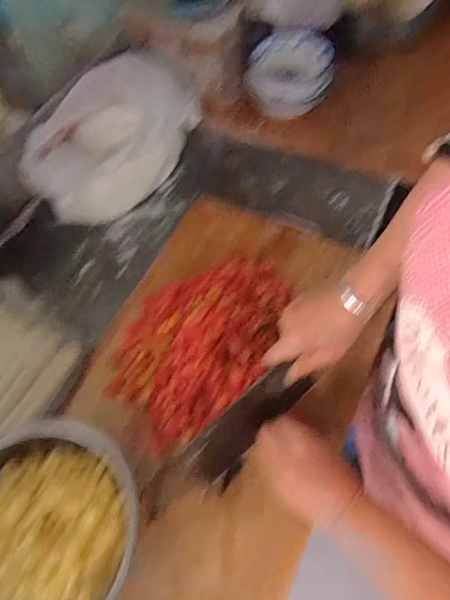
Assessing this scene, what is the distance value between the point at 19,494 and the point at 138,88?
0.689m

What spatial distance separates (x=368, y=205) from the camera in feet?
2.309

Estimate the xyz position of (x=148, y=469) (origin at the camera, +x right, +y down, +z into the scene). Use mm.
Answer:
(-96, 212, 496)

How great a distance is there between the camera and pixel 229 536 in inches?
17.84

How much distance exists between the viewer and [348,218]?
68.4 cm

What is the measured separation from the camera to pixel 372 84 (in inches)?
31.48

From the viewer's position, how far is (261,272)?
603mm

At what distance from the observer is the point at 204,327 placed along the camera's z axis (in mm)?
532

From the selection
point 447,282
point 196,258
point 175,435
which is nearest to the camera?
point 447,282

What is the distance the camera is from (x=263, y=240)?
675 mm

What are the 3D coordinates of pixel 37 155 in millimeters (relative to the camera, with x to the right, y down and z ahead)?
(-315, -242, 663)

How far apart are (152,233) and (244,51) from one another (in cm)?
38.7

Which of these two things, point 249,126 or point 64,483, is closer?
point 64,483

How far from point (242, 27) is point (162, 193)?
1.217 ft

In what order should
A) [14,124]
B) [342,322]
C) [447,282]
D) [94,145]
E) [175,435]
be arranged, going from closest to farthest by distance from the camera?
1. [447,282]
2. [342,322]
3. [175,435]
4. [94,145]
5. [14,124]

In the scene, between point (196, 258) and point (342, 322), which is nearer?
point (342, 322)

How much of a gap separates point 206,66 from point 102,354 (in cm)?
54.5

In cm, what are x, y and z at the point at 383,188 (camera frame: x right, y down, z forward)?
(29.1, -20.3, 72.4)

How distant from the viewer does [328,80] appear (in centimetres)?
72.7

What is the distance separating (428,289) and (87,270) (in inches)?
20.90

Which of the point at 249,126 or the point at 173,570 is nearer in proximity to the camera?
the point at 173,570

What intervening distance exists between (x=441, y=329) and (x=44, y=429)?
429 millimetres

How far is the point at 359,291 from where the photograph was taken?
1.397 feet
